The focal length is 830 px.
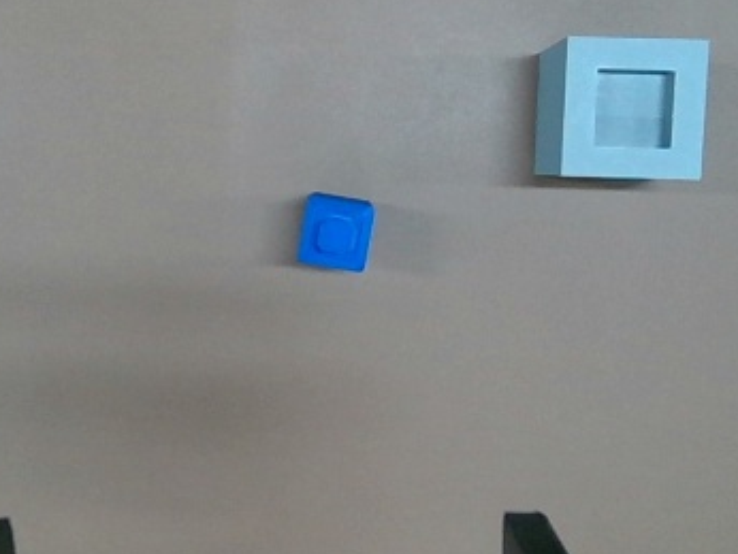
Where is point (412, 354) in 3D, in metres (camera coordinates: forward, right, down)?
(0.633, 0.032, 0.058)

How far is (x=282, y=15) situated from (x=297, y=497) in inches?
14.48

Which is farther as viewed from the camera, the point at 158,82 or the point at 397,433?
the point at 397,433

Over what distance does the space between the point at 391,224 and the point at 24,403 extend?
1.039 feet

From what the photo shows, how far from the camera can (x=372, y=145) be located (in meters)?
0.61

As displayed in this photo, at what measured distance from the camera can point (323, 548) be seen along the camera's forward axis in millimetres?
651

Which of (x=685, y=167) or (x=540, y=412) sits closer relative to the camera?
(x=685, y=167)

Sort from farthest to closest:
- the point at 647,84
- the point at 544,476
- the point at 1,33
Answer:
the point at 544,476
the point at 1,33
the point at 647,84

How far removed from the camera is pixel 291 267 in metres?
0.62

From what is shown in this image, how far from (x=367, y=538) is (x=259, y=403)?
135 mm

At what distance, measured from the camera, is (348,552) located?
2.141 feet

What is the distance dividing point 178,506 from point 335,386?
15.6 centimetres

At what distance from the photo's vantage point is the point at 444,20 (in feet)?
1.97

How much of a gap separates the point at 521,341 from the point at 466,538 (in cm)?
15.9

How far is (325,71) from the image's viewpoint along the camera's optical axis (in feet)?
1.98

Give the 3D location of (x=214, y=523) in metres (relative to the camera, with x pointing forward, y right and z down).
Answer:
(0.647, -0.121, 0.192)

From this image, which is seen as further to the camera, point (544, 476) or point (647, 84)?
point (544, 476)

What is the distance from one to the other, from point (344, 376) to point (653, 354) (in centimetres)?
23.4

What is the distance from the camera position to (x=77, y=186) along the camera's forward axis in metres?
0.61

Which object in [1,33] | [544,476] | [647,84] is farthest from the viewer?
[544,476]

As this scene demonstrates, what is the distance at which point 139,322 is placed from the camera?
2.049 ft

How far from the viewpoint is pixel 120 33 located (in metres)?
0.59

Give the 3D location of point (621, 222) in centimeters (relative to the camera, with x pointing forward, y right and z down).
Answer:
(62.4, 18.8, -4.1)
